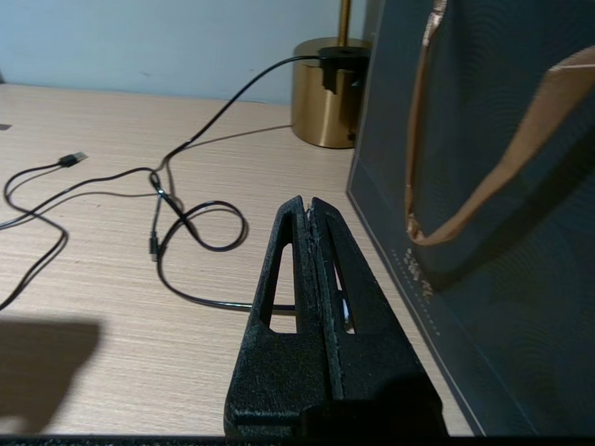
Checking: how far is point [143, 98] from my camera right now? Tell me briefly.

I'd say 0.622 meters.

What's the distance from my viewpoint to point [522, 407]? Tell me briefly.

Looks like 0.238 meters.

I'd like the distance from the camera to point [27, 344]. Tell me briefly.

About 0.304 meters.

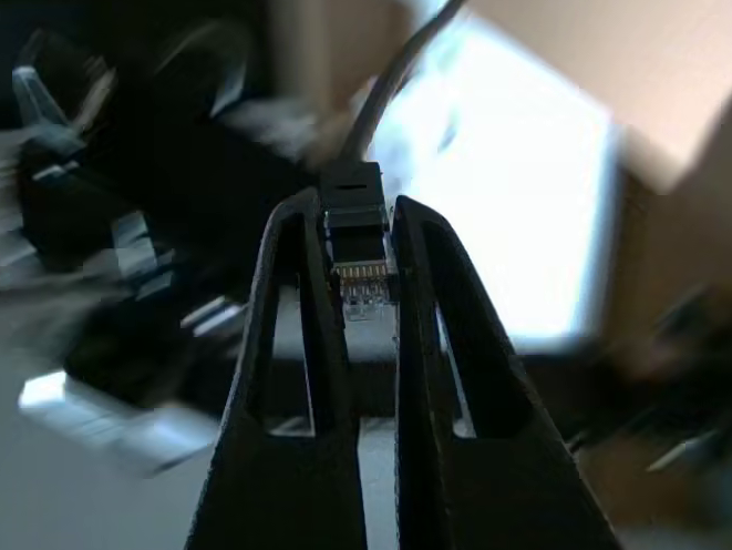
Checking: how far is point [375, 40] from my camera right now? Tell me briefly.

I'd say 2.350 meters.

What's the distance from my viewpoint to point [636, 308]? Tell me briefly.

Looks like 1.595 meters.

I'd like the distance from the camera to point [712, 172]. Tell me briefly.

About 0.582 meters.

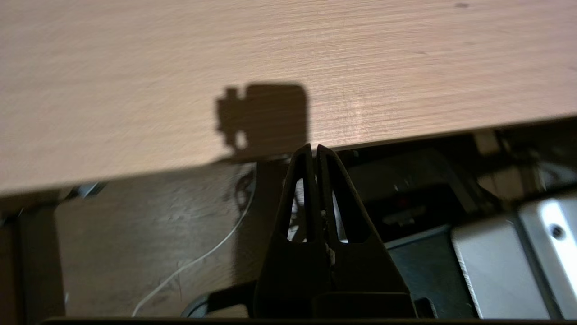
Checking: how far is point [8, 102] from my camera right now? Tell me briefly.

I'd say 0.212 meters.

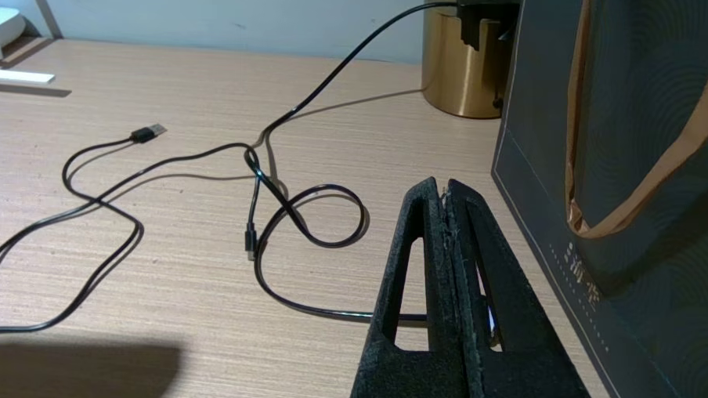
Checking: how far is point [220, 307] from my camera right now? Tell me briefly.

I'd say 0.364 meters.

